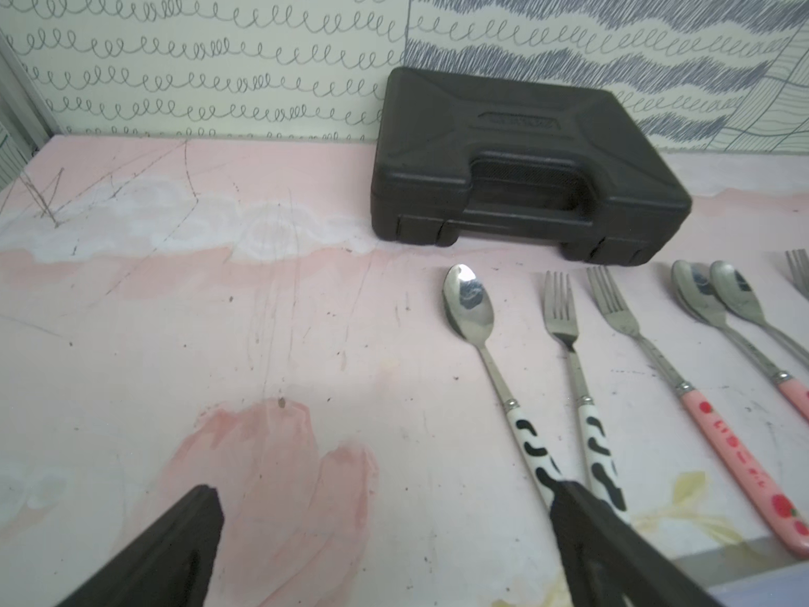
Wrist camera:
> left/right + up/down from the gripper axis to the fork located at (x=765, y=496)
right: 20.1 centimeters, down: 8.1 centimeters
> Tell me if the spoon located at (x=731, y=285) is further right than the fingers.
yes
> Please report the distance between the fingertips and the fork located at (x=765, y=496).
approx. 22.5 centimeters
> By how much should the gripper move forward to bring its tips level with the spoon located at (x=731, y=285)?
approx. 19.1 centimeters
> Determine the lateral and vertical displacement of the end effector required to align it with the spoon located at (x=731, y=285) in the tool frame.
right: 27.1 centimeters, down: 2.3 centimeters
